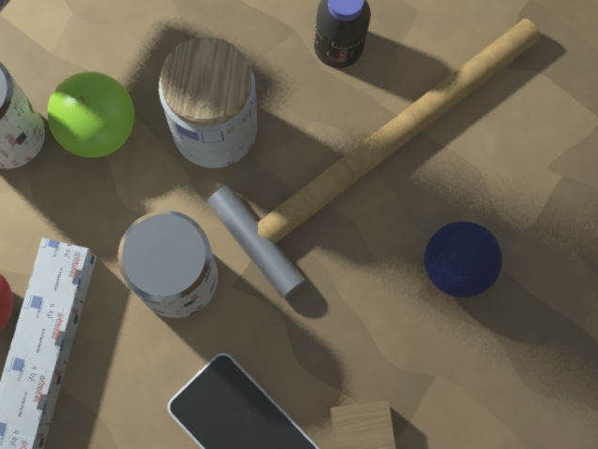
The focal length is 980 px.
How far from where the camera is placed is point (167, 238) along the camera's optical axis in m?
0.773

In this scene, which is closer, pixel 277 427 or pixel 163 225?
pixel 163 225

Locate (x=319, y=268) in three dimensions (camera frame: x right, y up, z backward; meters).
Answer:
(0.018, -0.040, -0.882)

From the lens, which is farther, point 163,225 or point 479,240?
point 479,240

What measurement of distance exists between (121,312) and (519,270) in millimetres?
361

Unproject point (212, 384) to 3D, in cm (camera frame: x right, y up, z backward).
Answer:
(-7.5, -14.0, -84.9)

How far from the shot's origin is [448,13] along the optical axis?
94.0cm

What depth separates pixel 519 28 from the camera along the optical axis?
91.2 cm

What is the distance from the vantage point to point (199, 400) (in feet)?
2.775

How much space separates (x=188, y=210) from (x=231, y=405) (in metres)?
0.181

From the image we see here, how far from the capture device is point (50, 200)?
0.890m

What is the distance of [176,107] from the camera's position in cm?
77.6

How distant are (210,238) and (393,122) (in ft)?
0.646

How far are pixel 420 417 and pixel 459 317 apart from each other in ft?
0.313

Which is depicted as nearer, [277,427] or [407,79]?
[277,427]

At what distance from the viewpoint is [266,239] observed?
862 millimetres

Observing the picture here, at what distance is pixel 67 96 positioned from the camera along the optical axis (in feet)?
2.754

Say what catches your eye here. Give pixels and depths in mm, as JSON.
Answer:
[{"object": "ball", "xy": [462, 259], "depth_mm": 821}, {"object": "hammer", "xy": [357, 163], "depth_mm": 878}, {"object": "jar", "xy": [209, 101], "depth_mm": 777}]
